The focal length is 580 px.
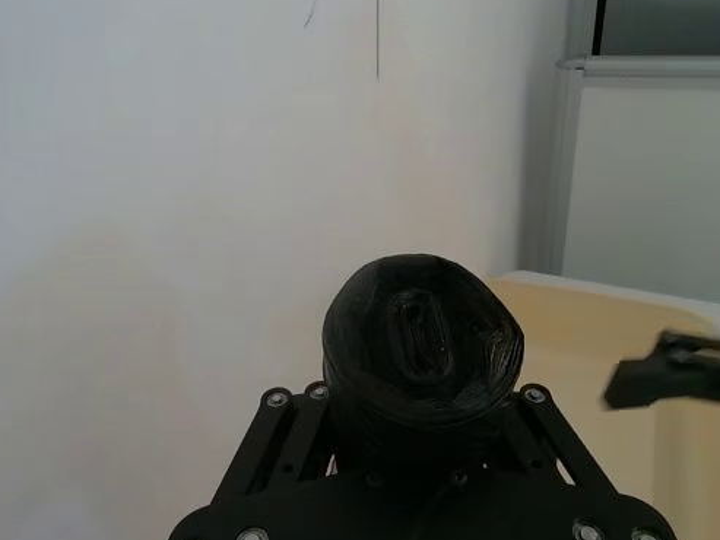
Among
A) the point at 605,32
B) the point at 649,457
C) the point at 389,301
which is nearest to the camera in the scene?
the point at 389,301

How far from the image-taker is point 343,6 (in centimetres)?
37.4

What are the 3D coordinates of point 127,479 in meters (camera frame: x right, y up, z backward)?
(-0.101, -0.091, -0.249)

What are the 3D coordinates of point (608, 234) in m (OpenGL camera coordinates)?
(0.388, 0.056, -0.882)

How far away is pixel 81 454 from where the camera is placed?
22.8 centimetres

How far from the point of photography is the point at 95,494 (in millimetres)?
234

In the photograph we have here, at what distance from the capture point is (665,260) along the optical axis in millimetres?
859

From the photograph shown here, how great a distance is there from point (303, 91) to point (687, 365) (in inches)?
9.76

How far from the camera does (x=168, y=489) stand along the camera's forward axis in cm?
27.0

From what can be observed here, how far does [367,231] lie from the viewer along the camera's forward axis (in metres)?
0.441

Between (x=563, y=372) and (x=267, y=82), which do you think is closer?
(x=267, y=82)

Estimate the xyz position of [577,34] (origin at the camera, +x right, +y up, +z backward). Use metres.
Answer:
(0.397, 0.430, -1.044)

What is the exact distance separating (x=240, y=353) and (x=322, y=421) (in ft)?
0.565

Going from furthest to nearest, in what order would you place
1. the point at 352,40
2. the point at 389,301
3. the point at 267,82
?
1. the point at 352,40
2. the point at 267,82
3. the point at 389,301

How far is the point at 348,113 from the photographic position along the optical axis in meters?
0.390

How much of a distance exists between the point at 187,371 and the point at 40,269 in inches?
3.46

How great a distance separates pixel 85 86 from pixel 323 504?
0.606 ft

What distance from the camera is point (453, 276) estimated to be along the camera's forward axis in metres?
0.139

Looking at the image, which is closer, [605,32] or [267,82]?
[267,82]

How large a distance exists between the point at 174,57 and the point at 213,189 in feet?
0.199

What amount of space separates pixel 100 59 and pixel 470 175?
48.7cm

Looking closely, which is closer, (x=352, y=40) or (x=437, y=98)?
(x=352, y=40)

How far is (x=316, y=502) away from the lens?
0.114 meters
